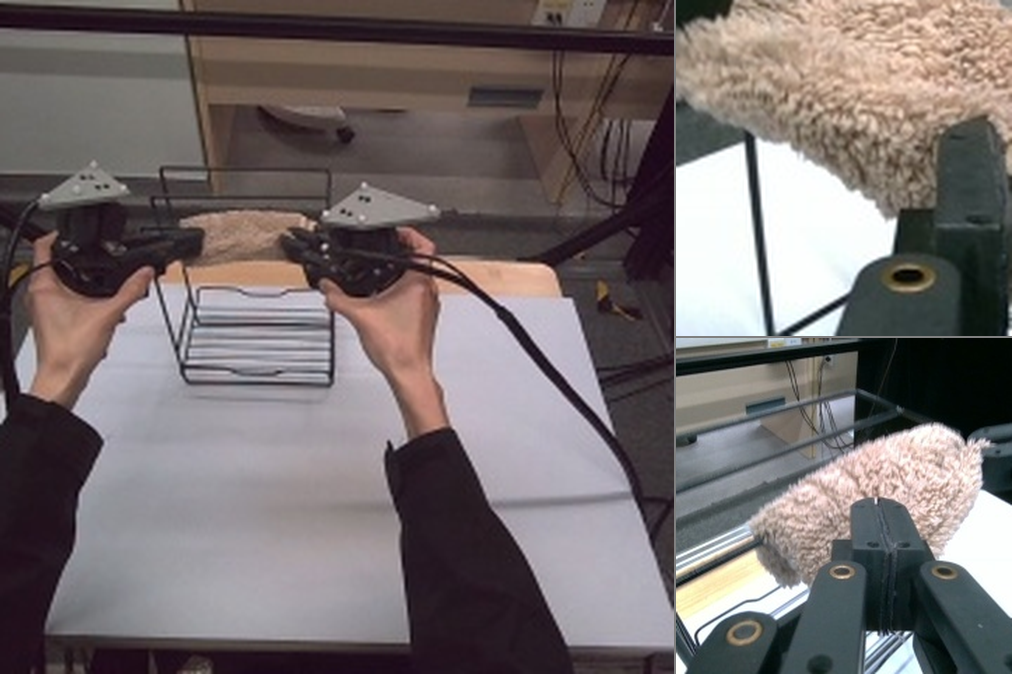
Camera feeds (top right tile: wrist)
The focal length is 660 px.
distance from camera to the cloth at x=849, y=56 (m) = 0.119
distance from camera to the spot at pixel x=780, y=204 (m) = 0.514
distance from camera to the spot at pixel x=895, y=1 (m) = 0.131
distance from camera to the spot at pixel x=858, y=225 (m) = 0.494
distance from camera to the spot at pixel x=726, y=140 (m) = 1.680
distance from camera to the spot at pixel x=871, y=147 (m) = 0.103
